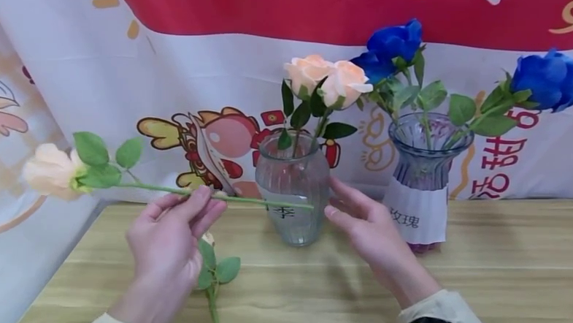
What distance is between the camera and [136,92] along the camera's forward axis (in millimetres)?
574

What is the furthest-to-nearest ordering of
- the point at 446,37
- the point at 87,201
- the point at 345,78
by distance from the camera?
the point at 87,201
the point at 446,37
the point at 345,78

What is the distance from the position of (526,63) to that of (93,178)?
0.505m

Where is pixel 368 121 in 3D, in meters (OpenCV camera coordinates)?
(0.130, -0.071, 0.550)

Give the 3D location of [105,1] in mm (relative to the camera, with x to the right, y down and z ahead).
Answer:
(-235, -232, 489)

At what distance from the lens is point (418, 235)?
481mm

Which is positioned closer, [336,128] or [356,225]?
[356,225]

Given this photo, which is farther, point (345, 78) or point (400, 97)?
point (400, 97)

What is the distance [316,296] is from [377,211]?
17.5 cm

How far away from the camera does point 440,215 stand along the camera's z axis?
47.2cm

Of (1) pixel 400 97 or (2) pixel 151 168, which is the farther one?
(2) pixel 151 168

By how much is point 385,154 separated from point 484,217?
0.674 ft

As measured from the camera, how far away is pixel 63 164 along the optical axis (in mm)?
442

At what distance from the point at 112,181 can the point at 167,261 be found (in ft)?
0.517

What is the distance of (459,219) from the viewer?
0.573 meters

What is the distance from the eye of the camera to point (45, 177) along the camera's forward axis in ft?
1.393

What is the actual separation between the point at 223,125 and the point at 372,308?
374 mm

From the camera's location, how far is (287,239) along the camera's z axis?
21.71 inches

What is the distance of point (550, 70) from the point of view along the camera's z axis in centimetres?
33.6

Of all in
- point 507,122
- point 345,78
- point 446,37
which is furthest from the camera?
point 446,37

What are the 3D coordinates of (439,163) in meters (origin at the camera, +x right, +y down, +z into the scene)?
(0.192, 0.002, 0.427)

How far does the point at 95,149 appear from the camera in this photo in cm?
43.4

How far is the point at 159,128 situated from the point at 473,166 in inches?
21.11
